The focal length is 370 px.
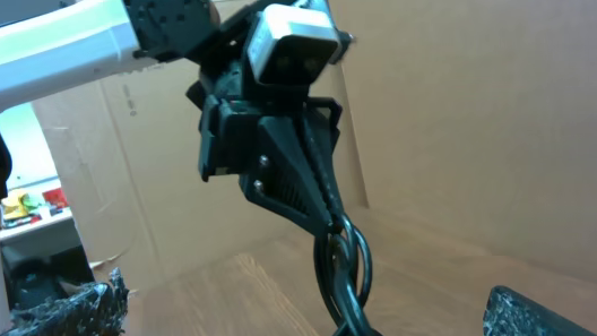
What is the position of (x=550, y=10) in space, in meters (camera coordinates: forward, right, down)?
(0.502, 0.354, -0.221)

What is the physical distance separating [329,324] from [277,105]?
48.1cm

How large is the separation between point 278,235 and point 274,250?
0.339 ft

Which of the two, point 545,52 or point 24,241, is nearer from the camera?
point 545,52

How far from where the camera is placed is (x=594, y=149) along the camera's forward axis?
49.2 centimetres

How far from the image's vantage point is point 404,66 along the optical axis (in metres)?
0.827

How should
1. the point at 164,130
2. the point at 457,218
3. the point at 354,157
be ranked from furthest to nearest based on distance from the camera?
the point at 354,157
the point at 164,130
the point at 457,218

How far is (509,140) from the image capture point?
24.23 inches

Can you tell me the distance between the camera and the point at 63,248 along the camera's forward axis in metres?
3.207

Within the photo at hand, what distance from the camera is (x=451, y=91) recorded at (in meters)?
0.711

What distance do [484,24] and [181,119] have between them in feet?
2.394

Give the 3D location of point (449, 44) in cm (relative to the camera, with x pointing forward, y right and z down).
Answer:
(68.9, 28.8, -23.5)

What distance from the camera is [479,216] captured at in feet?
2.355

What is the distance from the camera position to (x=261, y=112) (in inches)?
9.29

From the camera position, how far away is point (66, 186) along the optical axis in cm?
88.0

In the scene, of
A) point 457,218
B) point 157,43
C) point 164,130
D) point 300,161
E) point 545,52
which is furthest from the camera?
point 164,130

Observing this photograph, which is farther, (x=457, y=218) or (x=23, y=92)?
(x=457, y=218)

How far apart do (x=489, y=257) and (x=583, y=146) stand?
272 mm

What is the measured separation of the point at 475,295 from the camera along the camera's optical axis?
58.2 cm

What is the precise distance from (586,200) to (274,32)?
550 millimetres

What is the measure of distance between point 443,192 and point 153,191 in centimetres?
71.4

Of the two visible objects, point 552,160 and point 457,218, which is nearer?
point 552,160

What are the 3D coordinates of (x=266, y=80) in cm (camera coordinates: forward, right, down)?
(22.7, -2.0, -5.4)
